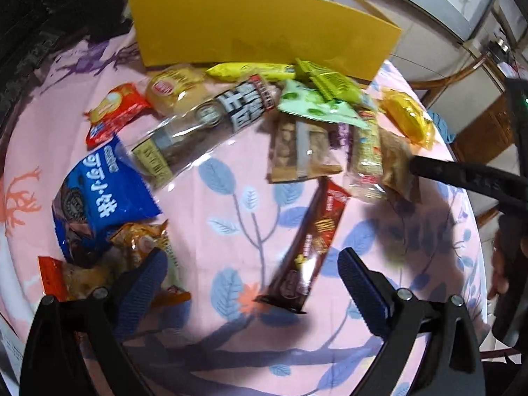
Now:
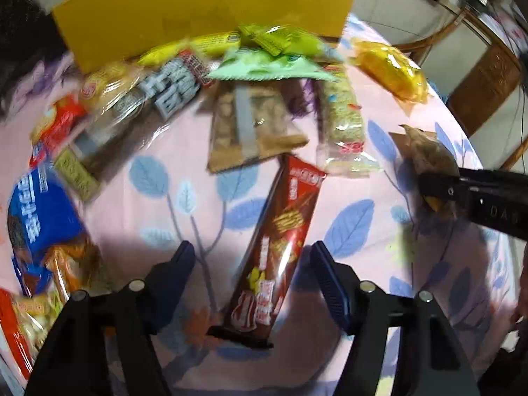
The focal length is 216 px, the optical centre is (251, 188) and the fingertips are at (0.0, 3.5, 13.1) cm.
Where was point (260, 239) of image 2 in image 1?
[305, 235]
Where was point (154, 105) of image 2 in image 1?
[230, 119]
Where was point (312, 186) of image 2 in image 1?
[342, 203]
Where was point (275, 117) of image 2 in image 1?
[323, 150]
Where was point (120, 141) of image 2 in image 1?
[198, 143]
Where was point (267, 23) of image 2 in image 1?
[318, 62]
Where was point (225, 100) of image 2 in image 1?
[287, 128]
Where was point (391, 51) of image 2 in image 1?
[411, 101]
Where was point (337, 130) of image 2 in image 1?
[361, 165]
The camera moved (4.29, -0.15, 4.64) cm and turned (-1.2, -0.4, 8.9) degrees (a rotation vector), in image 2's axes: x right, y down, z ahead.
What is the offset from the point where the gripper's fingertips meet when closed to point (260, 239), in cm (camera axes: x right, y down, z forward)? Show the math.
Same point in image 1: (305, 235)
Lens distortion: small
Without the rotation = (305, 235) rotated by (1.2, 0.4, -8.9) degrees = (313, 221)
Disparity in x = 313 − 260 = 53 px
Pixels from centre = 313 − 251 = 62 px
Depth = (focal length × move right − pixels from centre × move ahead) / disparity = (216 × 4.29 − 62 × 4.64) / 53 = (926.64 − 287.68) / 53 = 638.96 / 53 = 12.1 cm
Right of the camera = (x − centre x) × depth / focal length = (260 − 251) × 12.1 / 216 = 0.5 cm
Down from the camera = (y − centre y) × depth / focal length = (239 − 188) × 12.1 / 216 = 2.9 cm
From the fingertips = (right, down, depth) − fingertips = (0.5, 2.9, 12.1) − (0.0, 3.5, 13.1) = (0.5, -0.6, -1.0) cm
Is that point where the fingertips would close? yes
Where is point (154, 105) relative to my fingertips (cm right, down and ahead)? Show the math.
Same point in image 1: (230, 119)
Lens distortion: too large to triangulate
Depth ≈ 13.5 cm
Right of the camera ≈ -7.0 cm
Down from the camera ≈ -5.9 cm
From the fingertips = (right, down, depth) − fingertips = (-7.0, -5.9, 13.5) − (0.0, 3.5, 13.1) = (-7.0, -9.4, 0.4) cm
Is that point where the fingertips would close? no
